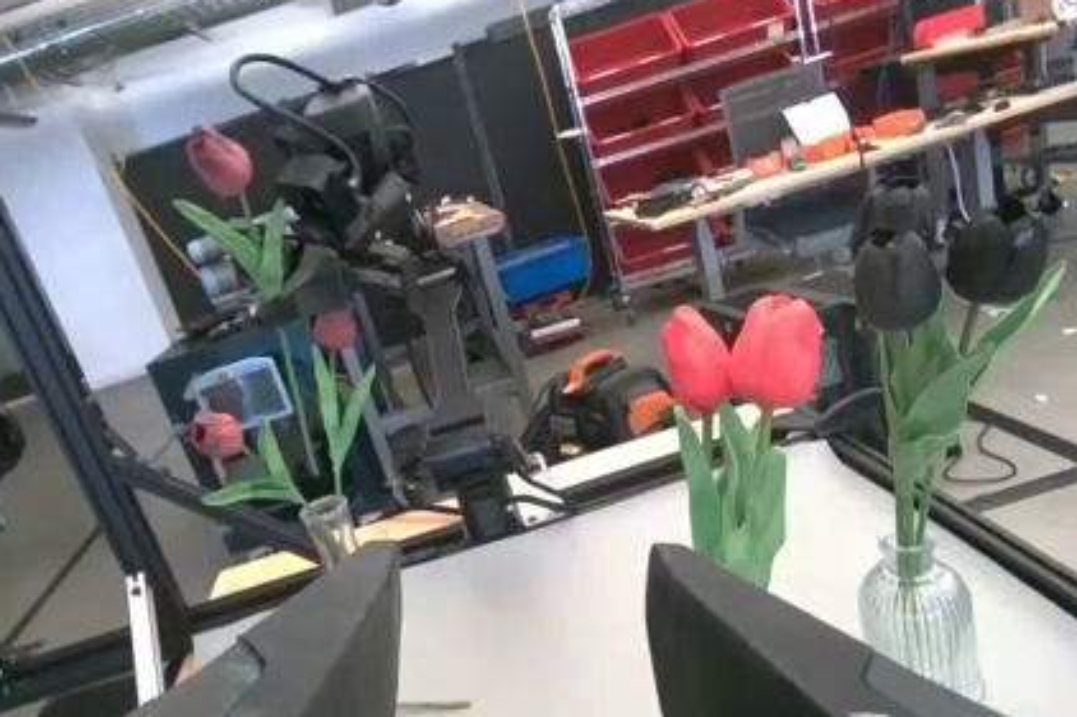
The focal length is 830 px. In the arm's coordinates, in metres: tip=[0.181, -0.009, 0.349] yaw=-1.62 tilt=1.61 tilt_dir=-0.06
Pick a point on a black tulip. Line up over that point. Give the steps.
Black tulip: pixel (897, 279)
Going straight down, the gripper lands: below the image
Offset right in the image: about 0.172 m
Offset up in the image: about 0.263 m
Image right, in the arm's axes = (cos(yaw), sin(yaw)) = (cos(-1.62), sin(-1.62)) = (-0.049, -0.999)
Image up, in the arm's axes = (-sin(yaw), cos(yaw)) = (0.999, -0.049)
Move = offset right * image right + offset up * image up = 0.172 * (-0.049, -0.999) + 0.263 * (0.999, -0.049) = (0.254, -0.185) m
New position = tip + move = (0.181, -0.009) + (0.254, -0.185) = (0.435, -0.194) m
Length of the move = sqrt(0.254^2 + (-0.185)^2) = 0.314 m
Lined up before moving (within 0.02 m)? 0.314 >= 0.02, so no
